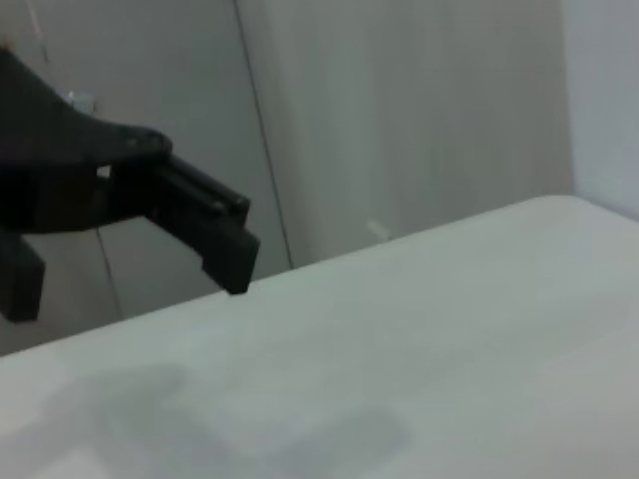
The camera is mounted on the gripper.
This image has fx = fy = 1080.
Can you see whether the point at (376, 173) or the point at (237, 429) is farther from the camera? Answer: The point at (376, 173)
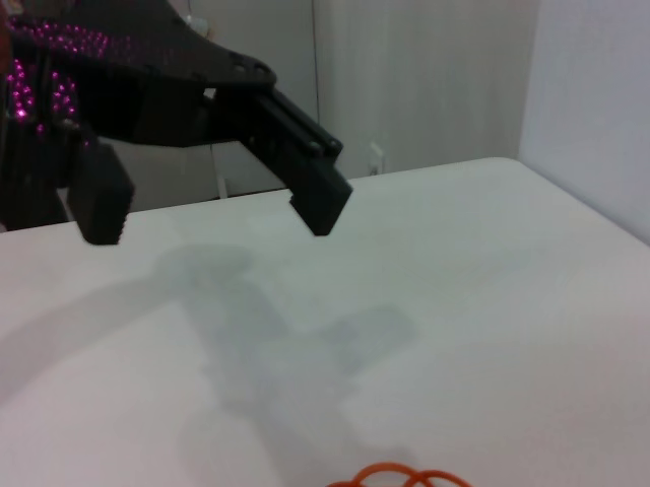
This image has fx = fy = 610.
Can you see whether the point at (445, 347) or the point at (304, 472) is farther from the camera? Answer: The point at (445, 347)
